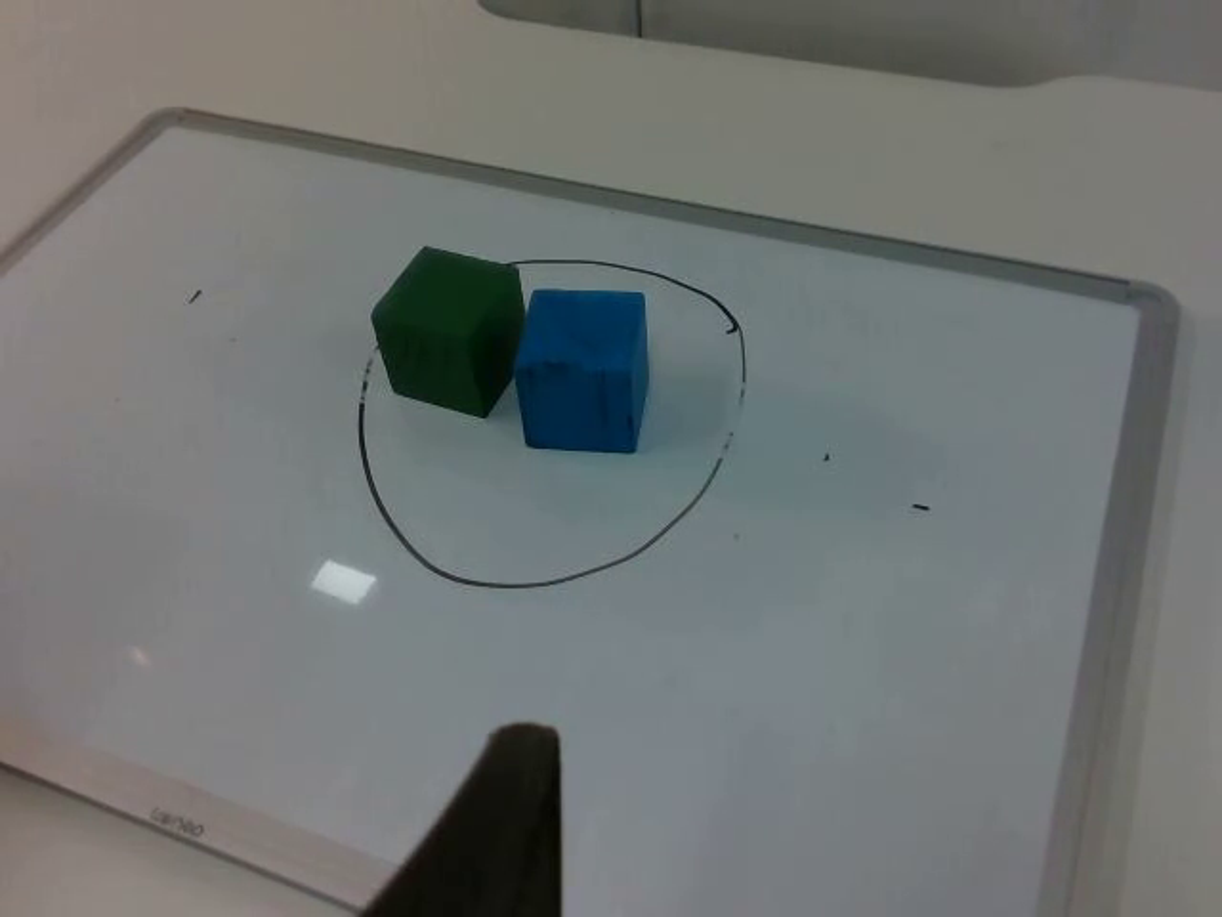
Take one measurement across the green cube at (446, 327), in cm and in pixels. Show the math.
Physical size ≈ 6.6 cm
Edges: (429, 403), (463, 256)
Size in the image = √((463 − 429)² + (403 − 256)²) = 151 px
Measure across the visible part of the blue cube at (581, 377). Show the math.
Physical size ≈ 6.7 cm
Edges: (578, 450), (585, 290)
Size in the image = √((585 − 578)² + (450 − 290)²) = 160 px
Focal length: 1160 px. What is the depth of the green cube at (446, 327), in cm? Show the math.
Distance from the camera = focal length × physical size ÷ size in the image = 1160 × 6.6 ÷ 151 = 50.7 cm
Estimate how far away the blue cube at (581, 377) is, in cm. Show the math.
Distance from the camera = focal length × physical size ÷ size in the image = 1160 × 6.7 ÷ 160 = 48.6 cm
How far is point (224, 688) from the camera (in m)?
0.43
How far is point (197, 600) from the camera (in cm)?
46.2
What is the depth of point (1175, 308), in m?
0.53
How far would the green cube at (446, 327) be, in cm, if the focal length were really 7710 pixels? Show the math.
Distance from the camera = focal length × physical size ÷ size in the image = 7710 × 6.6 ÷ 151 = 337.0 cm
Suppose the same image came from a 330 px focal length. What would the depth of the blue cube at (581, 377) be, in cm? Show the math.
Distance from the camera = focal length × physical size ÷ size in the image = 330 × 6.7 ÷ 160 = 13.8 cm
